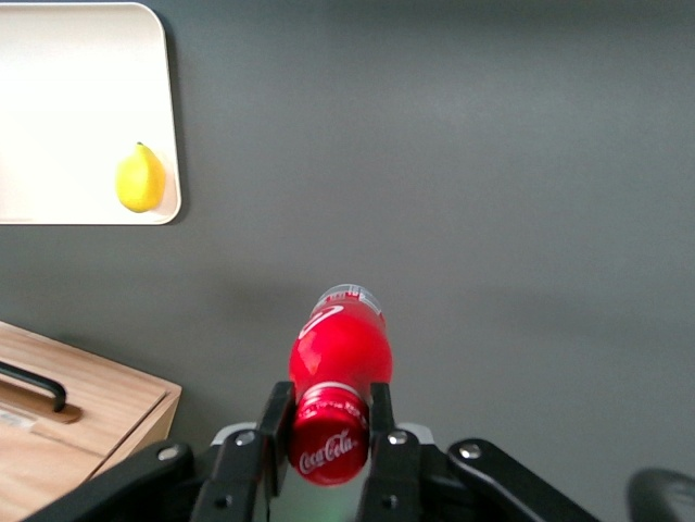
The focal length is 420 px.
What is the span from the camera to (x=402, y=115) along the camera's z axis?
0.522 meters

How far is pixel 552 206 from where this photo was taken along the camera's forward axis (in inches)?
21.45

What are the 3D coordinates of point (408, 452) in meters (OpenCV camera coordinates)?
(0.014, 0.047, 0.102)

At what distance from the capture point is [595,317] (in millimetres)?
581

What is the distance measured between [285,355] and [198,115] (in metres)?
0.344

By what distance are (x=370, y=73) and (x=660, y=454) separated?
2.302 feet

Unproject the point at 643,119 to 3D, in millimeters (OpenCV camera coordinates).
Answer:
(362, -177, 515)

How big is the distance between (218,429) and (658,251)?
67.9 cm

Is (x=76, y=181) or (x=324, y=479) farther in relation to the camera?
(x=76, y=181)

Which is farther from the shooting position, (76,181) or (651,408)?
(651,408)

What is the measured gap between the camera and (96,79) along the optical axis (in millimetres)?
518

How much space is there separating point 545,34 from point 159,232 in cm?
54.9

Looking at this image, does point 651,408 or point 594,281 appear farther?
point 651,408

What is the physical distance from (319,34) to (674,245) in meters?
0.536

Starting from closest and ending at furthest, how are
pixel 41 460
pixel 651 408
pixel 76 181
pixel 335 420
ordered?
1. pixel 335 420
2. pixel 41 460
3. pixel 76 181
4. pixel 651 408

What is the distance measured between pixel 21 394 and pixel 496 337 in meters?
0.604

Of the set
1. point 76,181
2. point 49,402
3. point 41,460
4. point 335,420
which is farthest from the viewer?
point 76,181

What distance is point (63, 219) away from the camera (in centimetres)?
56.3

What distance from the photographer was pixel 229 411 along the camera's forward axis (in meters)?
0.632

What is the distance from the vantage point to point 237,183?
547 millimetres

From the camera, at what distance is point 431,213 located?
551 millimetres

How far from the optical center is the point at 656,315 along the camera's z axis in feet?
1.899

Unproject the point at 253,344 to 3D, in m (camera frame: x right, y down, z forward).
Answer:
(-0.143, 0.119, 0.604)
